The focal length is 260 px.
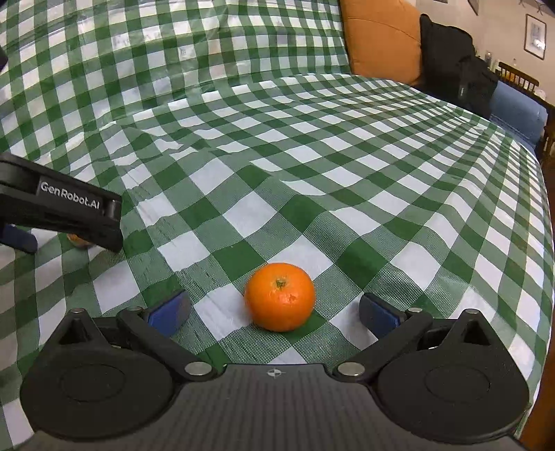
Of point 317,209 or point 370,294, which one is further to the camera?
point 317,209

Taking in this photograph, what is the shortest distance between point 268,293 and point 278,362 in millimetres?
36

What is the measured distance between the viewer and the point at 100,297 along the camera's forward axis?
0.140 m

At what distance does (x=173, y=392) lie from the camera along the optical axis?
0.154 ft

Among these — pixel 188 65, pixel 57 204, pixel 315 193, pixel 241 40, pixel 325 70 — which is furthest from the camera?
pixel 325 70

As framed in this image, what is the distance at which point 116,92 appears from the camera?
0.346 meters

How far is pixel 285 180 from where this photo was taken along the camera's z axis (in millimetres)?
231

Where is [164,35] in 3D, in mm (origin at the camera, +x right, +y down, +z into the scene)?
(-204, -362, 344)

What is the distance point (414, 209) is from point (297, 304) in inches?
6.03

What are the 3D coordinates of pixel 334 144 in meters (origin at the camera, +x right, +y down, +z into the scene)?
(0.074, -0.109, 0.306)

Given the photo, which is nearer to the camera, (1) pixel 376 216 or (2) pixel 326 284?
(2) pixel 326 284

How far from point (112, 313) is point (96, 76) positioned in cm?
42.0

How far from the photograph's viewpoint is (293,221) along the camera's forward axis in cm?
18.2

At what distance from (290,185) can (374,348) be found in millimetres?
165

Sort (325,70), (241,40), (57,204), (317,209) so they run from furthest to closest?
(325,70) > (241,40) > (317,209) > (57,204)

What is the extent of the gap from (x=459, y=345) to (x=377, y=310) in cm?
4.8

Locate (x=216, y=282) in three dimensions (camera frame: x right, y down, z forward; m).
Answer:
(-0.036, 0.031, 0.154)

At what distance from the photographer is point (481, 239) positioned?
184 mm

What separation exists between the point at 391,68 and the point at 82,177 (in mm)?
844

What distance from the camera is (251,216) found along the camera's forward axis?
7.57 inches

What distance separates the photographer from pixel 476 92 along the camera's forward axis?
55.7 centimetres

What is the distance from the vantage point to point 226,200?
20.5cm

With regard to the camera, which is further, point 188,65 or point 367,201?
point 188,65
